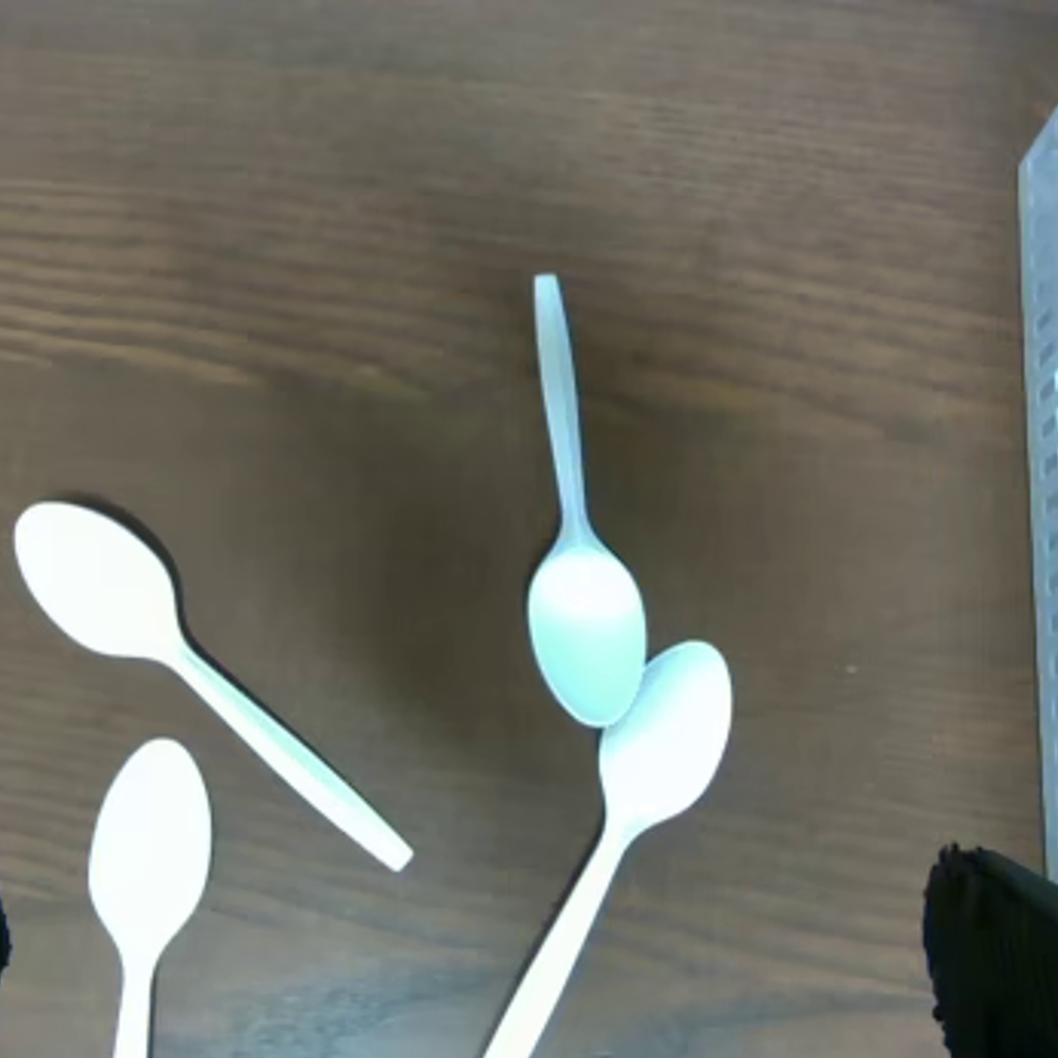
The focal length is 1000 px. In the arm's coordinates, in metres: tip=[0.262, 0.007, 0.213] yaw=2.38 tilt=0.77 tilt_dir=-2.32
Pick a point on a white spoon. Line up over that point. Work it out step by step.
White spoon: pixel (582, 600)
Where the gripper would land: (453, 885)
Offset right in the image ≈ 0.040 m
Offset up in the image ≈ 0.087 m
Image right, in the arm's axes = (cos(yaw), sin(yaw)) = (cos(2.38), sin(2.38)) = (-0.724, 0.690)
Image up, in the arm's axes = (-sin(yaw), cos(yaw)) = (-0.690, -0.724)
Move = offset right · image right + offset up · image up = 0.040 · (-0.724, 0.690) + 0.087 · (-0.690, -0.724) = (-0.089, -0.035) m
New position = tip + move = (0.262, 0.007) + (-0.089, -0.035) = (0.173, -0.028) m
Distance to move = √((-0.089)² + (-0.035)²) = 0.096 m
Already lined up (within 0.02 m)? 0.096 ≥ 0.02, so no
